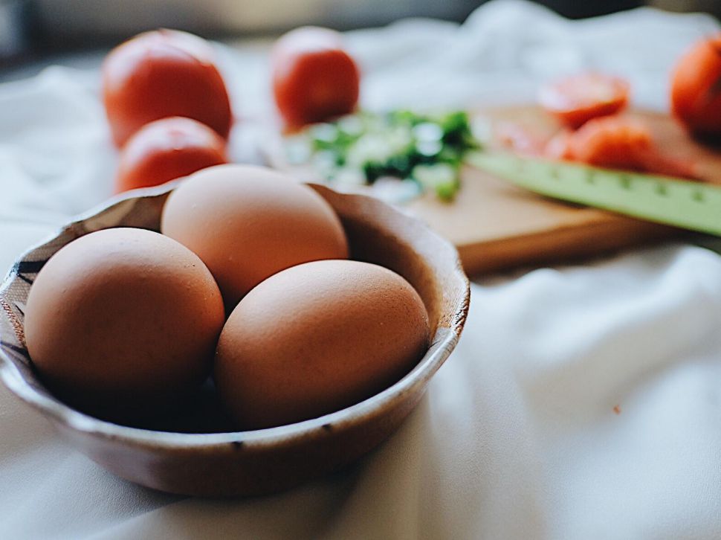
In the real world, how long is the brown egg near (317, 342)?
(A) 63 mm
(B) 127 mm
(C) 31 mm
(A)
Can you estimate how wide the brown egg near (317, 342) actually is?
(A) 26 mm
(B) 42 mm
(B)
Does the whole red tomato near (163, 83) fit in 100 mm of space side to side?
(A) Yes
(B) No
(A)
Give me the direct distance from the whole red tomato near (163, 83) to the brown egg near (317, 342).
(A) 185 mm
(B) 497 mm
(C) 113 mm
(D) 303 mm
(A)
